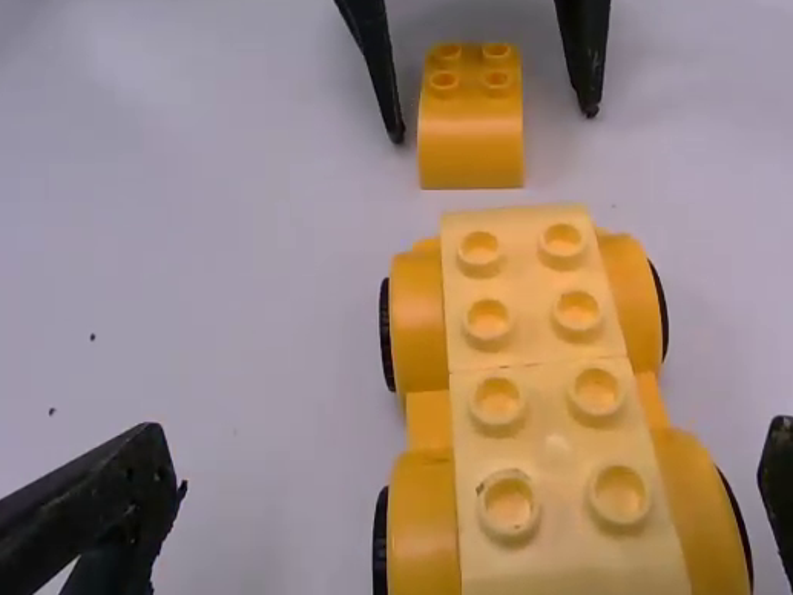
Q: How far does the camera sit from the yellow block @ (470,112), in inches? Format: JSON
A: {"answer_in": 7.1}
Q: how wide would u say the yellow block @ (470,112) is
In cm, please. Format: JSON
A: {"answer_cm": 3.1}
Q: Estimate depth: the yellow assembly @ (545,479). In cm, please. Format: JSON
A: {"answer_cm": 9.2}
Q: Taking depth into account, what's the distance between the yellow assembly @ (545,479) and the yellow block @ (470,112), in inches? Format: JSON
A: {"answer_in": 4.6}
